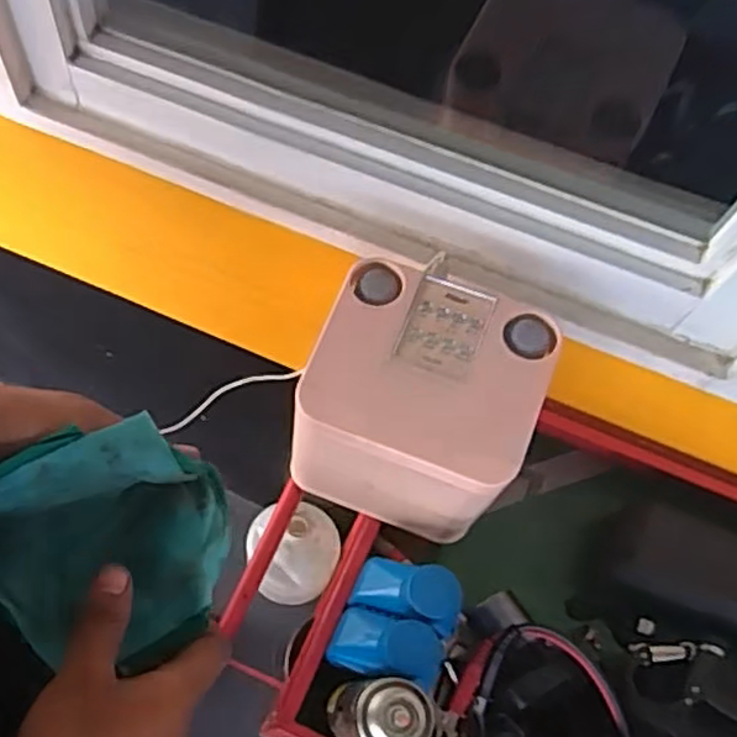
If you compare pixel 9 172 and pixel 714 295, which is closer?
pixel 714 295

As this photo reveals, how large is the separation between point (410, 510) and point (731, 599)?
27.3 centimetres

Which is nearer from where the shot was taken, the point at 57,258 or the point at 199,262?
the point at 199,262

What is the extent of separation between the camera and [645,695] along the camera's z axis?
0.644 metres

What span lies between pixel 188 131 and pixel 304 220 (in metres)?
0.114

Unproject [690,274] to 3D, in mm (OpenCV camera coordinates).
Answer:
(212, -59, 602)

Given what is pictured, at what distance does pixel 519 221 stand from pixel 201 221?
0.873 ft

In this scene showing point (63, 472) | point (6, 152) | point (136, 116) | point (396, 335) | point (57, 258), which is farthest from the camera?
point (57, 258)

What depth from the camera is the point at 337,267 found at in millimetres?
678

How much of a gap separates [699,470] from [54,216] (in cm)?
64.8

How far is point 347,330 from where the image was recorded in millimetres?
571

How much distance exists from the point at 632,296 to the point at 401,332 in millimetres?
172

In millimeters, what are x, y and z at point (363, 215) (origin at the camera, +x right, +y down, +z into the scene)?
(-9, -116, 649)

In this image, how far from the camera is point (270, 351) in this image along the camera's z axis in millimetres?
845

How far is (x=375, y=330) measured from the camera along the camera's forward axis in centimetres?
57.2

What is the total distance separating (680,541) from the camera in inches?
27.44

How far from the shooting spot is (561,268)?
2.045ft

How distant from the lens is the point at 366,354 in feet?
1.850

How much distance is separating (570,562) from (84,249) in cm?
57.2

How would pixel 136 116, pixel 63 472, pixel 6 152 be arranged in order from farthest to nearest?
pixel 6 152
pixel 136 116
pixel 63 472

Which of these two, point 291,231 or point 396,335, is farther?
point 291,231

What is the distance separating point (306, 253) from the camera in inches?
26.81

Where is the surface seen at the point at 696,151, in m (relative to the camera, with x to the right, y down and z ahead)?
(0.297, -0.197, 0.845)
